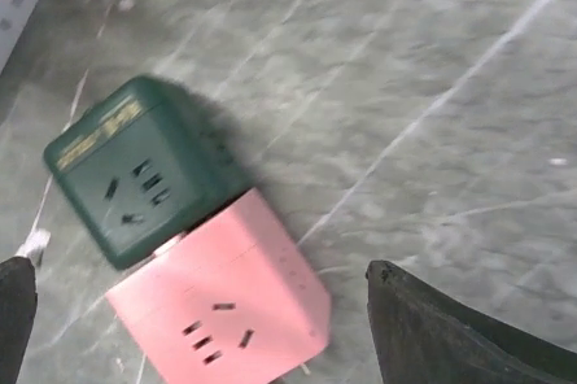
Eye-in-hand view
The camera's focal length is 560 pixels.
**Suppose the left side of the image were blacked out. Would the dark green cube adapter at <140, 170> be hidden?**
yes

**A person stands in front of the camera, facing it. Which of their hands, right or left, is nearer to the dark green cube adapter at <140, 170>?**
right

